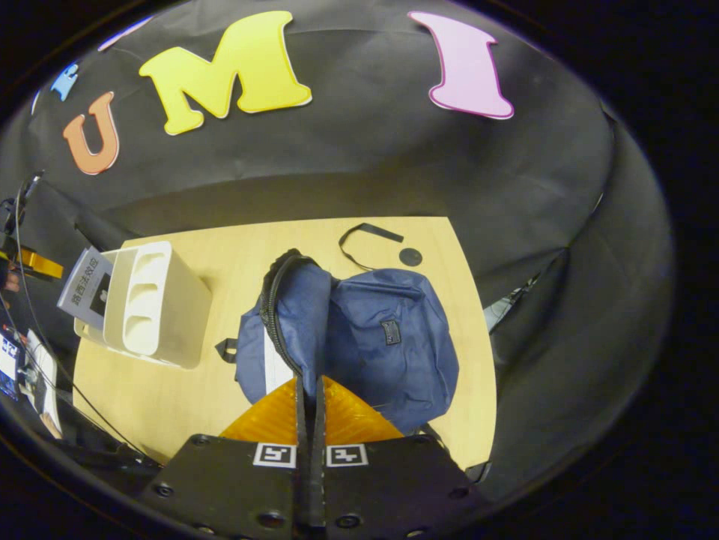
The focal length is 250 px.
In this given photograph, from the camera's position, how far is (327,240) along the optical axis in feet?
1.903

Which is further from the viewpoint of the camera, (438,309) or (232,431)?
(438,309)

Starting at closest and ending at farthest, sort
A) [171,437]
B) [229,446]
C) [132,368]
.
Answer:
1. [229,446]
2. [171,437]
3. [132,368]

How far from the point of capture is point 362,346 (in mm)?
397

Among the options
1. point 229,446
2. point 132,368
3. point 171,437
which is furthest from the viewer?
point 132,368

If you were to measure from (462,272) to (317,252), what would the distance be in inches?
13.50

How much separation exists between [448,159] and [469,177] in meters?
0.078

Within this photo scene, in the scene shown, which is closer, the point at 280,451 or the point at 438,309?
the point at 280,451

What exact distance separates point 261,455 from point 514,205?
70.9 cm

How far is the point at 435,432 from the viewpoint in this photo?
1.067ft

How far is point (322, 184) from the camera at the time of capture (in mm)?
507

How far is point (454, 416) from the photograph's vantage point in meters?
0.342

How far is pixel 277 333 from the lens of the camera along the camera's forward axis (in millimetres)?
137

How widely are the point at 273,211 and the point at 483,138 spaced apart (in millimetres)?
538

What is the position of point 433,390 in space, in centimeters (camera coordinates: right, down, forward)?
(13.2, 22.0, 34.4)

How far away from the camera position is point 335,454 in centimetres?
5.9

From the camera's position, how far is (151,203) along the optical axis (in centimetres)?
47.3

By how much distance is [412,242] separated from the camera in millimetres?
581

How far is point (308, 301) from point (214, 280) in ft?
1.491

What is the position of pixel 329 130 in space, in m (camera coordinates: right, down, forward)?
(-0.042, -0.301, 0.391)

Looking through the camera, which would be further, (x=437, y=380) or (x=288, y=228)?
(x=288, y=228)

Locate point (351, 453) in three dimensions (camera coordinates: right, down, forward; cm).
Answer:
(0.1, 7.0, 6.0)

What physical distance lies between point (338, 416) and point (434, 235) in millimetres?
571
